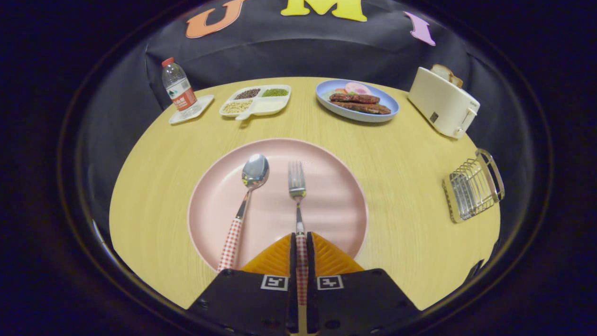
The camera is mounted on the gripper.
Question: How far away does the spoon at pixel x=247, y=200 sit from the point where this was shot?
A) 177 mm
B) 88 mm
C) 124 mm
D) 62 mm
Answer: A) 177 mm

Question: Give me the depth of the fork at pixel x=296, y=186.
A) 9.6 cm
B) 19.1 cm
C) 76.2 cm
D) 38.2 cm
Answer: B) 19.1 cm

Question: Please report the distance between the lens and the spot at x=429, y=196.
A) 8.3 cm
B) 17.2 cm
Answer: B) 17.2 cm

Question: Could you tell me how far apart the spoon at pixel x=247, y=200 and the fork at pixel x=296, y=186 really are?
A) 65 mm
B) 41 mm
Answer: A) 65 mm

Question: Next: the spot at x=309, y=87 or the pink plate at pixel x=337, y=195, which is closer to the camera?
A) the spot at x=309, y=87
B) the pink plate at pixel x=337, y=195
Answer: B) the pink plate at pixel x=337, y=195

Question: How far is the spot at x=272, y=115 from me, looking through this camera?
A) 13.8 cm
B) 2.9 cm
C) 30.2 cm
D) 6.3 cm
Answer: C) 30.2 cm

